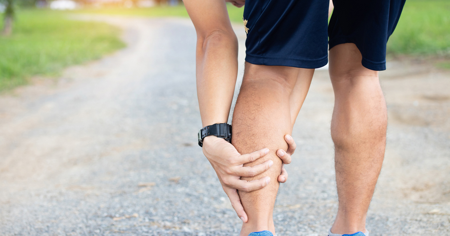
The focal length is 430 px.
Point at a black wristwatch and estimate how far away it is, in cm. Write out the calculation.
Location: (215, 132)
Opposite edges: (198, 135), (231, 129)
Apparent size = sqrt((231 - 198)^2 + (135 - 129)^2) = 34 px
Actual size ≈ 7.0 cm
Depth = focal length * actual size / apparent size = 430 * 7.0 / 34 = 88.5 cm
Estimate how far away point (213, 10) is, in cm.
99.3
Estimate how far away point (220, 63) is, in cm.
97.9
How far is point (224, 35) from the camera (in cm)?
100.0
